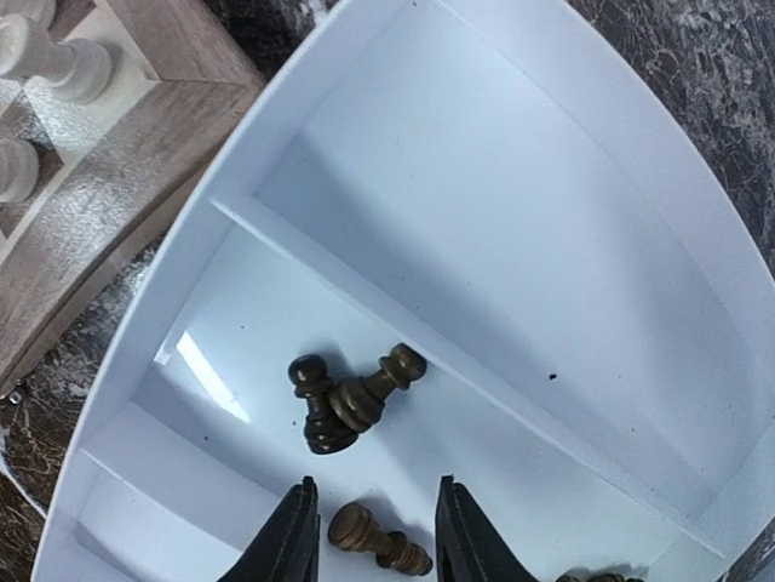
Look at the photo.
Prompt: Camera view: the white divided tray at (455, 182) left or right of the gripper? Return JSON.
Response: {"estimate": "right"}

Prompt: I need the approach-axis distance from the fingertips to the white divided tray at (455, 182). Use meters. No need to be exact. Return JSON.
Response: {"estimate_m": 0.05}

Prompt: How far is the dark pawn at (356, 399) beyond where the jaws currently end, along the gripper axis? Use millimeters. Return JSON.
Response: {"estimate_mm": 25}

